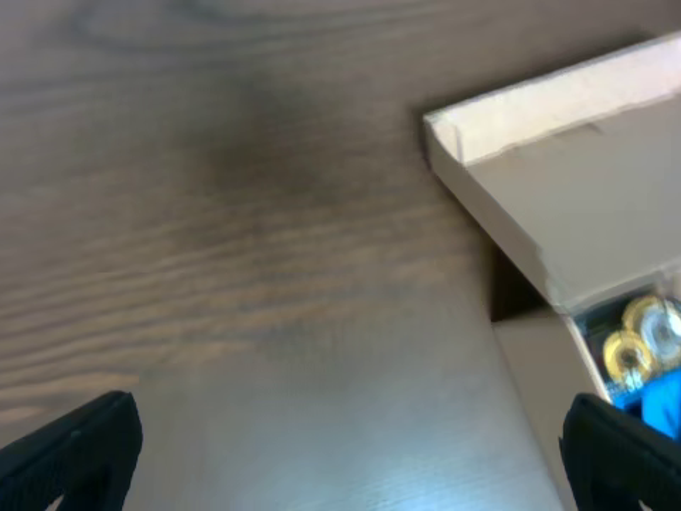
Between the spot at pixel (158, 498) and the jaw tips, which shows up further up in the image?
The jaw tips.
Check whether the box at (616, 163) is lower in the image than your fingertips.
No.
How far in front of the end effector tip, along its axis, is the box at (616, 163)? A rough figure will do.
Around 19cm.
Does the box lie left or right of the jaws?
Right.
